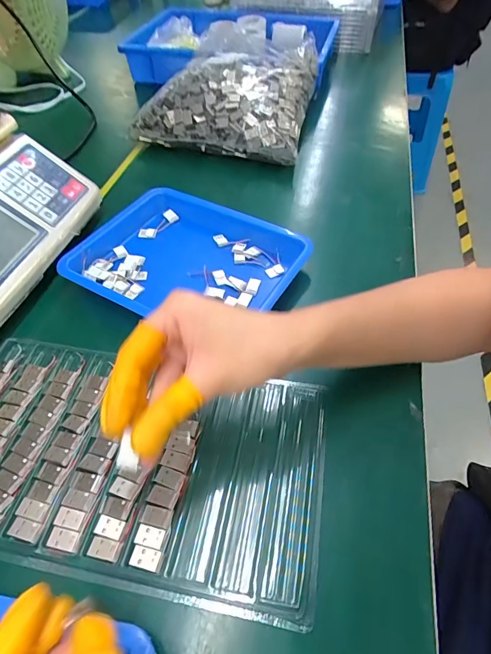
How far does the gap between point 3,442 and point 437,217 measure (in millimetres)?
2208

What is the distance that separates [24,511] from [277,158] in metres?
0.472

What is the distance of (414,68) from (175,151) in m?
1.369

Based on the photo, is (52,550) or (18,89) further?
(18,89)

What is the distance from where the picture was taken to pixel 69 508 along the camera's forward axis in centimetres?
26.6

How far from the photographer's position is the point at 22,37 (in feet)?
1.990

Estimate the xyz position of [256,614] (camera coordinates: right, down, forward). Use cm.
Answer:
(0.7, 17.1, 23.5)

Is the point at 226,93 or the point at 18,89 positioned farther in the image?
the point at 18,89

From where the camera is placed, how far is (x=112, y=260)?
41.8 cm

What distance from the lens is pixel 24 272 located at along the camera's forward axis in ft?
1.206

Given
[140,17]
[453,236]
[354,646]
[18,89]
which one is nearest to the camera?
[354,646]

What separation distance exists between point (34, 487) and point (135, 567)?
3.64 inches

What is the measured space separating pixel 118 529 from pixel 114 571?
0.078 ft

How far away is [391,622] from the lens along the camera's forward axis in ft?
0.794

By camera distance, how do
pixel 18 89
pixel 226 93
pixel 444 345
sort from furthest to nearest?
pixel 18 89 → pixel 226 93 → pixel 444 345

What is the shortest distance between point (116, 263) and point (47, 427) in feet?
0.603

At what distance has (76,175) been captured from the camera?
0.441 metres

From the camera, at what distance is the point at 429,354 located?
326 millimetres

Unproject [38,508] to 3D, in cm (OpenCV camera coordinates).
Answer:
(-13.9, 12.3, 26.6)

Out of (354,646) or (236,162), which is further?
(236,162)

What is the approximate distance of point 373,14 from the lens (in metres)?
0.768

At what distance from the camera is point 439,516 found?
0.440 metres

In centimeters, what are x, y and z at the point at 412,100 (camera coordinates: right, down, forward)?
(65.4, -88.3, 153.8)
